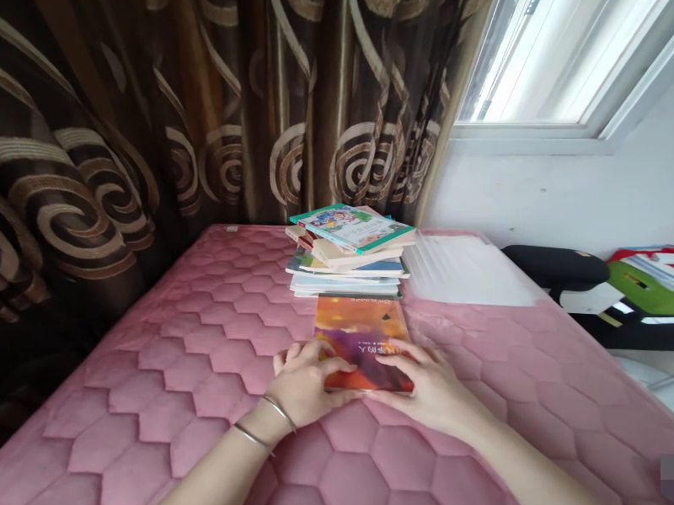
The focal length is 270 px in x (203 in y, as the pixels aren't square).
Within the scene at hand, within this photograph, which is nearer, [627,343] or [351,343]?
[351,343]

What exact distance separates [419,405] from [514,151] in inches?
36.38

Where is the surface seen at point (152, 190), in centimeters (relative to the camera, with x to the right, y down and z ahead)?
(-37.9, -16.9, 51.0)

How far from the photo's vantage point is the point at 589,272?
3.054ft

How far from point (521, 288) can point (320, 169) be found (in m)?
0.593

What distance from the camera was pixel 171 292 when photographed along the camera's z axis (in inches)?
20.17

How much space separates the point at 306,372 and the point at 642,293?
1.512m

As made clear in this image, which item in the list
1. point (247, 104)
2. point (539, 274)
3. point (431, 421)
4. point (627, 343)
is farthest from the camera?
point (627, 343)

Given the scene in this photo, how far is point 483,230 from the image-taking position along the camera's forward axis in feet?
3.417

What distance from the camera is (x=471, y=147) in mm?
818

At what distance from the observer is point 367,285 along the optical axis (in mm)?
540

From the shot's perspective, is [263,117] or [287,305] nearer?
[287,305]

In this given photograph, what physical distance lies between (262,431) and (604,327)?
152.9 centimetres

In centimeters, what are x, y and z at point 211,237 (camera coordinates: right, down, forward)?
(-35.6, -5.5, 71.6)

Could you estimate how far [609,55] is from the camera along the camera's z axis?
79.0cm

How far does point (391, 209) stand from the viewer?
32.35 inches

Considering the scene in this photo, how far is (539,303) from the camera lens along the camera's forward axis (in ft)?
1.755

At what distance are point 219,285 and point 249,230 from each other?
280mm

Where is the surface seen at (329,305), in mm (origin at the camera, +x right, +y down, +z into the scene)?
(-16, 127, 481)

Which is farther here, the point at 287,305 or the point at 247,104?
the point at 247,104

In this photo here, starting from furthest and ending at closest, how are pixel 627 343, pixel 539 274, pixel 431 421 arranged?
pixel 627 343, pixel 539 274, pixel 431 421

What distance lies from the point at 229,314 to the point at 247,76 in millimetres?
660

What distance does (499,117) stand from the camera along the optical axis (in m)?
1.135
